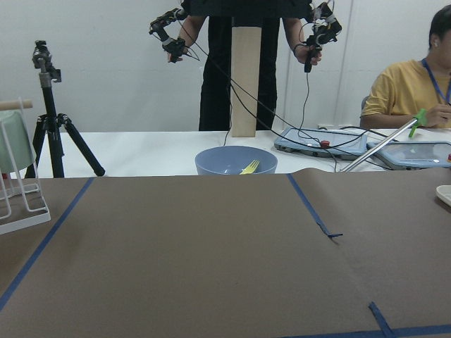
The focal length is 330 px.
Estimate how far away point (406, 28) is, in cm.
237.0
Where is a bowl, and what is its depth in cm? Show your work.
Position in the image: (227, 160)
Opposite edges: (194, 160), (277, 160)
Apparent size = 277 − 194 = 83 px
Actual size ≈ 19.6 cm
Depth = focal length × actual size / apparent size = 330 × 19.6 / 83 = 77.9 cm
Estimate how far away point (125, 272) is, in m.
0.40
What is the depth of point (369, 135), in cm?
122.4
